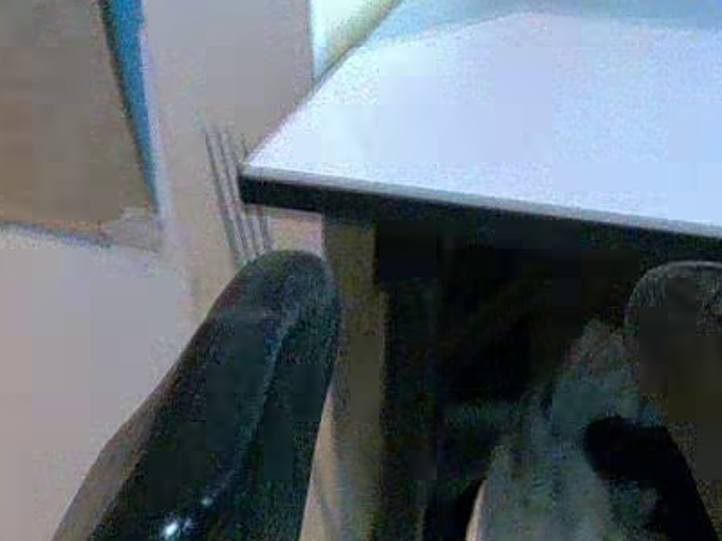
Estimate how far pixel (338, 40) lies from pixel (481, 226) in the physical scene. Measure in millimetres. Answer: 185
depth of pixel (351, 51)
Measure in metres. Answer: 0.390
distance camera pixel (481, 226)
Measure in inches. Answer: 10.4
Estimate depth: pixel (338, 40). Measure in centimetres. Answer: 40.1
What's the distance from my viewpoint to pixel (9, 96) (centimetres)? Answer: 43.8
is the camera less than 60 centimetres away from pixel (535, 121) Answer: Yes.
